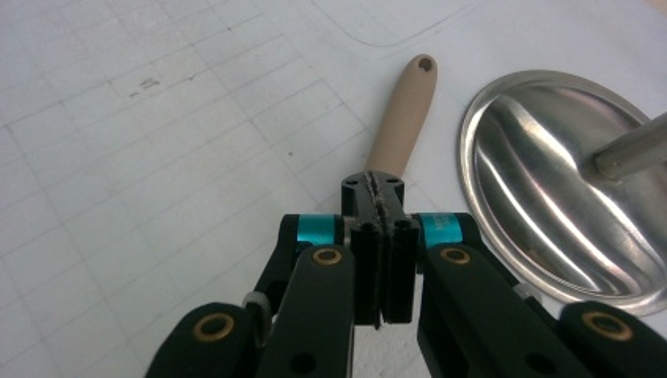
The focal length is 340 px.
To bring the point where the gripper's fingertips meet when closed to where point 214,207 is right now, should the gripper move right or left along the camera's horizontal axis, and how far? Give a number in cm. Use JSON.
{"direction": "left", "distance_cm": 6.4}

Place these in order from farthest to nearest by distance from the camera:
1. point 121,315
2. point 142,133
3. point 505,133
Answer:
point 505,133
point 142,133
point 121,315

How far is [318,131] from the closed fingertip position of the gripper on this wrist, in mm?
79

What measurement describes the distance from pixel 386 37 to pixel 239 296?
0.17m

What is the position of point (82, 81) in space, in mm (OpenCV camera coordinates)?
(-128, -55, 173)

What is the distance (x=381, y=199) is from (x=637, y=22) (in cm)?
29.9

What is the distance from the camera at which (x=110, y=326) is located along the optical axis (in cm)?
13.5

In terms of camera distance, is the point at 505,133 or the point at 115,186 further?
the point at 505,133

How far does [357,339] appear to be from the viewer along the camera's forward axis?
0.14 meters

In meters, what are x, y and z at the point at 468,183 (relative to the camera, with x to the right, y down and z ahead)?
(0.071, -0.003, 0.179)

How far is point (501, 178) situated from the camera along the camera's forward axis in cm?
18.0

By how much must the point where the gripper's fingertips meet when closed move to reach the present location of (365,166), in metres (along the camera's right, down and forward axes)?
(0.008, -0.018, 0.062)

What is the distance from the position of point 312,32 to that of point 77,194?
15.0 cm

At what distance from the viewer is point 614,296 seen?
6.42 inches

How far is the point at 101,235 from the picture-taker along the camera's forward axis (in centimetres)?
14.7

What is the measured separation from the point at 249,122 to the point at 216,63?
4.2 centimetres

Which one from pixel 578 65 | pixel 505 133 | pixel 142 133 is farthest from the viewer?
pixel 578 65

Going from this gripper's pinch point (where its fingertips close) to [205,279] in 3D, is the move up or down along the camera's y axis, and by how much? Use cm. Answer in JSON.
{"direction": "down", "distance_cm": 3.2}

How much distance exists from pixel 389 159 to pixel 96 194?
137 mm

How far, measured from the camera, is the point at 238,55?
0.629ft

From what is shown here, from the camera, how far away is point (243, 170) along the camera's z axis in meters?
0.17

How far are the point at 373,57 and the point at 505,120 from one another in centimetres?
8.5

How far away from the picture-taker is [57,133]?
161 mm

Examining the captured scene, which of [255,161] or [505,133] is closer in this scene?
[255,161]

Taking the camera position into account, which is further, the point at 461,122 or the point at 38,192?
the point at 461,122

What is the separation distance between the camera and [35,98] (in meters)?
0.17

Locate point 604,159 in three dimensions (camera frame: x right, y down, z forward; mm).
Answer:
(141, -15, 176)
